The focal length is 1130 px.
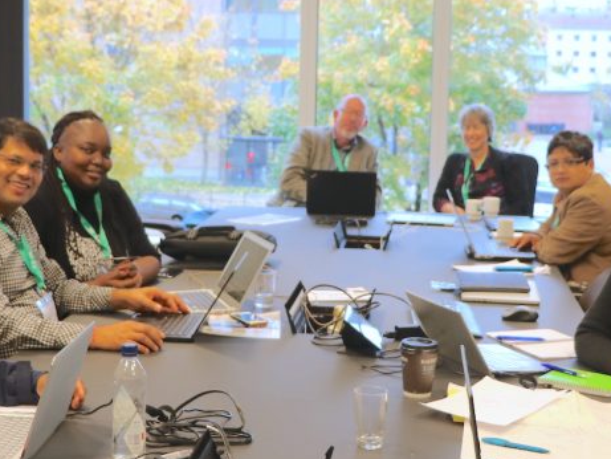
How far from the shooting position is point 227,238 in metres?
4.61

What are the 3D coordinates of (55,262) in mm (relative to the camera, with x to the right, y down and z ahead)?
(-847, 109, 3803)

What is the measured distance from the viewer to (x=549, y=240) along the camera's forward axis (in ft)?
15.5

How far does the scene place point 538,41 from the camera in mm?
7382

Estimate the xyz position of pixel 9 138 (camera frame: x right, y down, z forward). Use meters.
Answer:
(-0.85, -0.26, 3.22)

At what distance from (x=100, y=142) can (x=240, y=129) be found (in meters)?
3.59

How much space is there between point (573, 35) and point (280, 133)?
79.9 inches

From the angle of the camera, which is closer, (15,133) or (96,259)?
(15,133)

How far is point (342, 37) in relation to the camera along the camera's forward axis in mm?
7469

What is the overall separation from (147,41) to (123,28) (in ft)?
0.62

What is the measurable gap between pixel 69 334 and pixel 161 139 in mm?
4657

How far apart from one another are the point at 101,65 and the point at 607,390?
216 inches

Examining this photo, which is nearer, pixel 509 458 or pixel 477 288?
pixel 509 458

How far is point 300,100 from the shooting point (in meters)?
7.52

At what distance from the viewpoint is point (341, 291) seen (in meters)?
3.95

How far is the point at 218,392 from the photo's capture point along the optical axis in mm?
2700

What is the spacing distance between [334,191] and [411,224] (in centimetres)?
44

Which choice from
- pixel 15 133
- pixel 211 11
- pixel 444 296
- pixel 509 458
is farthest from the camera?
pixel 211 11

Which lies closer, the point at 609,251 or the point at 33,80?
the point at 609,251

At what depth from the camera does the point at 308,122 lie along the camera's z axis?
7.51m

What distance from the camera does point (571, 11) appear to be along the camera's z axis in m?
7.35

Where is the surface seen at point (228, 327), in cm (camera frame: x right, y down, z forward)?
(-23, 29, 341)

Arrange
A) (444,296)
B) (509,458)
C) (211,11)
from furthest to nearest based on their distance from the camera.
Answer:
(211,11) → (444,296) → (509,458)
